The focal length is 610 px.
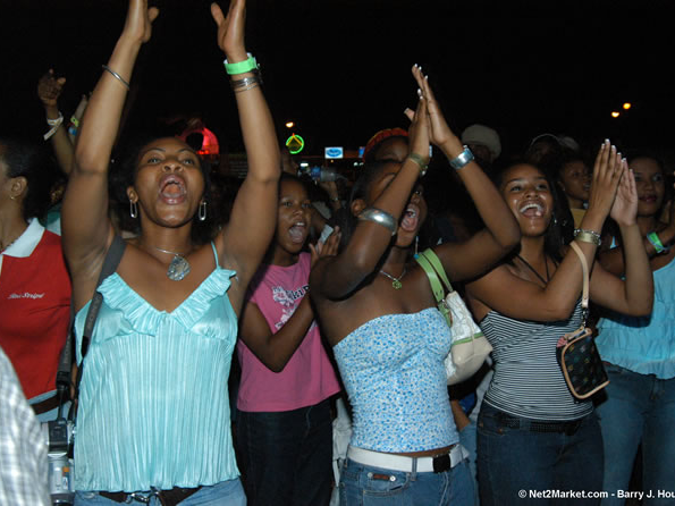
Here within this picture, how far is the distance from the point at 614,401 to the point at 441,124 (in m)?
2.09

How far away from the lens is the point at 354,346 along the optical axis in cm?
245

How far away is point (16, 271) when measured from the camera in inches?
118

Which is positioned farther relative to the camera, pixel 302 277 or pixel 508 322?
pixel 302 277

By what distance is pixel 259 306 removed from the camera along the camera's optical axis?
3441mm

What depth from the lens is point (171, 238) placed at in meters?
2.47

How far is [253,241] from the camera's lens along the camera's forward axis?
236 centimetres

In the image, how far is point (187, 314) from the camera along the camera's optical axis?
7.16ft

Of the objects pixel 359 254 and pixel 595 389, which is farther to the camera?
pixel 595 389

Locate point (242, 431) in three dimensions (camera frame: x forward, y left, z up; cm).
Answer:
(346, 54, -102)

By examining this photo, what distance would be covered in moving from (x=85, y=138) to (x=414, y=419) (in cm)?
159

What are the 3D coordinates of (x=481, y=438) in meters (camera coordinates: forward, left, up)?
(2.84, -0.68, -0.87)

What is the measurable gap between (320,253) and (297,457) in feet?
4.22

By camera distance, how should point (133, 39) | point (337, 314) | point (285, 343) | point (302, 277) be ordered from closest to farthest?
point (133, 39)
point (337, 314)
point (285, 343)
point (302, 277)

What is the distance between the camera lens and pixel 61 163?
3.83 metres

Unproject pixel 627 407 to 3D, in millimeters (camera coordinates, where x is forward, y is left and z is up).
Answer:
(3526, -1704, -908)

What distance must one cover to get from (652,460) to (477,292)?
173 centimetres

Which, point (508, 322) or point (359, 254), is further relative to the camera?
point (508, 322)

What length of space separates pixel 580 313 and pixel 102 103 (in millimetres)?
2353

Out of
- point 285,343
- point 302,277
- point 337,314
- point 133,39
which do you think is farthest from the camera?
point 302,277

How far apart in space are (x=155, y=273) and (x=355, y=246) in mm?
776

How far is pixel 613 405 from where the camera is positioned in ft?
11.6

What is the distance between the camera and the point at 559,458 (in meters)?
2.77
